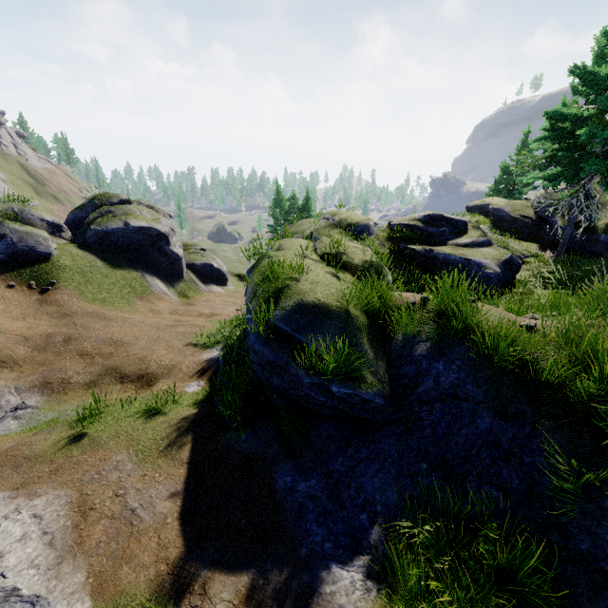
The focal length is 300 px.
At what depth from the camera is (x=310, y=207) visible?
4456 cm

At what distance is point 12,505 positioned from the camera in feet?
16.9

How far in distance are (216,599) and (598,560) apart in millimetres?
4658

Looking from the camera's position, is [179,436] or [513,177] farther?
[513,177]

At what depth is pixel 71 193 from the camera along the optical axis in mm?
73438

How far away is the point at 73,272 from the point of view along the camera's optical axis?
1498 cm

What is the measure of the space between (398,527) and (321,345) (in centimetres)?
298

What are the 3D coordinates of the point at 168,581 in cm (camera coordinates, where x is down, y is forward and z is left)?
(376, 412, 183)

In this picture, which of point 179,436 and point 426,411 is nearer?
point 426,411

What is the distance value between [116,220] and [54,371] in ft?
36.3

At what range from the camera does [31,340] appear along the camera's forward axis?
1104 cm

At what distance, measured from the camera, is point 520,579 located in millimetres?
3756

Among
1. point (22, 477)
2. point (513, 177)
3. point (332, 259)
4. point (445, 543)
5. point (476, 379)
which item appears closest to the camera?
point (445, 543)

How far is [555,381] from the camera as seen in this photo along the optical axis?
4441 mm

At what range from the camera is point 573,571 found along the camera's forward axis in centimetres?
360

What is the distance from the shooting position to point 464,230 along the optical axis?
561 inches

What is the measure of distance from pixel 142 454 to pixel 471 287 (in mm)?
7671

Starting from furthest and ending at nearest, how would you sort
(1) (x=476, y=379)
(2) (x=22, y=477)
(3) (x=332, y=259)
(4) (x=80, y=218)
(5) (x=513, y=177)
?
(5) (x=513, y=177)
(4) (x=80, y=218)
(3) (x=332, y=259)
(2) (x=22, y=477)
(1) (x=476, y=379)

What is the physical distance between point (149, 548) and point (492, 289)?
12.7 m

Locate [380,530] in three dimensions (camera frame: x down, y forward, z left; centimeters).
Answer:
(345, 463, -116)

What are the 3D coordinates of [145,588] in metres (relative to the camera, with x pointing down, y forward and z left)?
(3.79, 4.05, 2.11)

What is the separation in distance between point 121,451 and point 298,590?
4.32 m

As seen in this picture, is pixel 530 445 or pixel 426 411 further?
pixel 426 411
